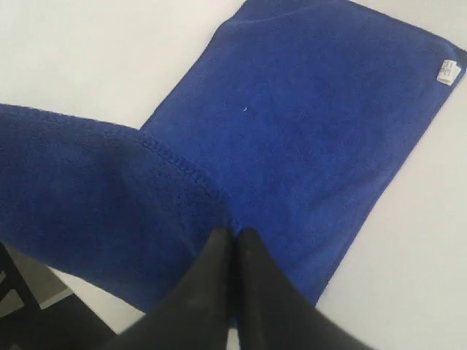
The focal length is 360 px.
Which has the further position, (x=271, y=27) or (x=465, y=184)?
(x=271, y=27)

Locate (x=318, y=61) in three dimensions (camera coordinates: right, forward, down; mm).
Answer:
(107, 452, -121)

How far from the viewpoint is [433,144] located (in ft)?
1.320

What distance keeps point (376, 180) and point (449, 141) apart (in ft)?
0.299

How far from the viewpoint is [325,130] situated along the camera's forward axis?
0.422 m

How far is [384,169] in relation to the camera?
400mm

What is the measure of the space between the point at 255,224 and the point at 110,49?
1.102 ft

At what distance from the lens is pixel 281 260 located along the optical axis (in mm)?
389

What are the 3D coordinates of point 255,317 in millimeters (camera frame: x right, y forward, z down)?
(4, 71, 31)

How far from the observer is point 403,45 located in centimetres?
43.7

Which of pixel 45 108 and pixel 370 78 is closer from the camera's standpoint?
pixel 370 78

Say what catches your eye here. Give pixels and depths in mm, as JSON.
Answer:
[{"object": "towel", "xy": [322, 117], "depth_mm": 428}]

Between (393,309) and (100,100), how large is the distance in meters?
0.436

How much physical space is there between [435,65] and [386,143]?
118 mm

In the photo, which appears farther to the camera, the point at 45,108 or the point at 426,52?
the point at 45,108

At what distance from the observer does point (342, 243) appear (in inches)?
15.11

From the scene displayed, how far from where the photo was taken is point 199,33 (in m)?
0.511

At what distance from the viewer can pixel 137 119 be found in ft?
1.580
